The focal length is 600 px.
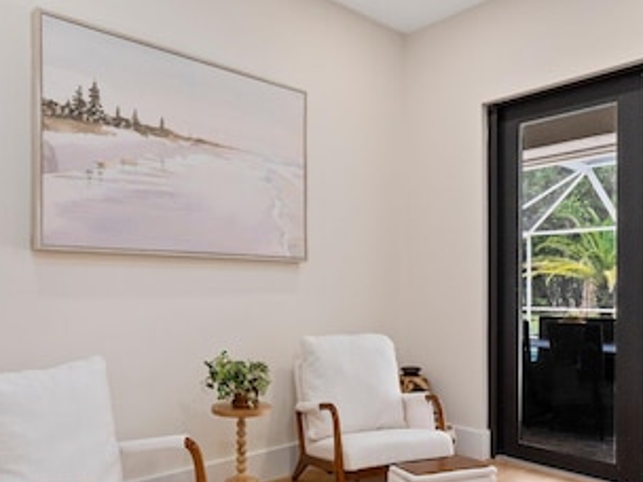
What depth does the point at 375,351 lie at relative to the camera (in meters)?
3.71

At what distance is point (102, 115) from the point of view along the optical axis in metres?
2.97

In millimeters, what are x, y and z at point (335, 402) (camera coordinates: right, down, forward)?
(79, 961, 3454)

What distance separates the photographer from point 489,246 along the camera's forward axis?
4.22m

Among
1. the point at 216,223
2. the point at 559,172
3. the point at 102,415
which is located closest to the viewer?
the point at 102,415

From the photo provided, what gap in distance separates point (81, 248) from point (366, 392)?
1.81 m

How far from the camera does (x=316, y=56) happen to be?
4110 millimetres

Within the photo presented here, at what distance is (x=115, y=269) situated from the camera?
303 centimetres

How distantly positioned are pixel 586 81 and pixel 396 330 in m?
2.12

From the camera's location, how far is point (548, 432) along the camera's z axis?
3.95 m

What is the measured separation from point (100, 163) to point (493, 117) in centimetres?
274

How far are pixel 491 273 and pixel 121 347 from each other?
255 cm

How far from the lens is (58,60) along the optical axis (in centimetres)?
286

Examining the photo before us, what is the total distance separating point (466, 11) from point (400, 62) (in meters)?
0.60

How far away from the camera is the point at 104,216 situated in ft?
9.65

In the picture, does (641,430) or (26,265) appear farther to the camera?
(641,430)

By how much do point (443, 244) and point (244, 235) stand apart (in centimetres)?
157

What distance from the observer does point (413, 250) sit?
4.52 metres

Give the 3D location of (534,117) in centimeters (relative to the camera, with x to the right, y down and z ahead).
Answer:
(144, -82, 414)

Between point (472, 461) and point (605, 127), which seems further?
point (605, 127)

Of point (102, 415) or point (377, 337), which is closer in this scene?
point (102, 415)

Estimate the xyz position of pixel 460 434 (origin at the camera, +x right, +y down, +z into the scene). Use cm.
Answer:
(98, 139, 418)

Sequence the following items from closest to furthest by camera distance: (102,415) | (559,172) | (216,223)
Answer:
1. (102,415)
2. (216,223)
3. (559,172)
